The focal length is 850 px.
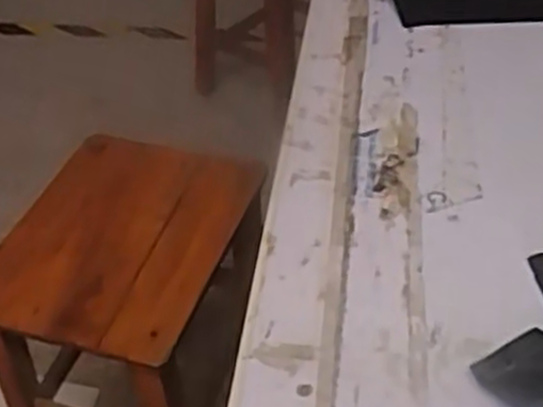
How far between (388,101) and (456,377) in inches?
10.02

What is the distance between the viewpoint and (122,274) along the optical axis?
933mm

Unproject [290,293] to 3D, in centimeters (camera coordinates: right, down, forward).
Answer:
(1.1, 5.1, 48.8)

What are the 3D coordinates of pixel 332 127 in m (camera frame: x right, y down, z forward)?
(0.044, -0.055, 0.613)

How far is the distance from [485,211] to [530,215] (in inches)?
1.11

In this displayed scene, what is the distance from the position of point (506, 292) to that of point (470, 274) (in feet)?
0.08

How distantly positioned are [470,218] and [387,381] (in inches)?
5.50

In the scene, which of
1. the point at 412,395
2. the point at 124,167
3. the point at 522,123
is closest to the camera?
the point at 412,395

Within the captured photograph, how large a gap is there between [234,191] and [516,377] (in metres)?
0.61

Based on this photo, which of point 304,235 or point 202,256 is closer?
point 304,235

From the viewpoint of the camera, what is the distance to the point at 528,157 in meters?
0.56

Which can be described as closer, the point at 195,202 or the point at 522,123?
the point at 522,123

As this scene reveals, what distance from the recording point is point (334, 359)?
453mm

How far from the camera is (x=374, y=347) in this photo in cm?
45.6

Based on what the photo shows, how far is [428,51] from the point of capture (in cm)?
68.4

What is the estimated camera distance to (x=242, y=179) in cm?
101.1

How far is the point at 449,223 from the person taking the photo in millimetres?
534

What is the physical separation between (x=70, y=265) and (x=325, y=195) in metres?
0.48

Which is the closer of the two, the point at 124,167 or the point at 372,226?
the point at 372,226

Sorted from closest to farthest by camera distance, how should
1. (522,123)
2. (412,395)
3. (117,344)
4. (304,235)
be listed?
1. (412,395)
2. (304,235)
3. (522,123)
4. (117,344)

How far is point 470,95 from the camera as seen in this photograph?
2.064 feet

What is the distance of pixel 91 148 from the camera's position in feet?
3.62

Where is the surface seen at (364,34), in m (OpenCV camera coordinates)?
(0.078, -0.143, 0.710)
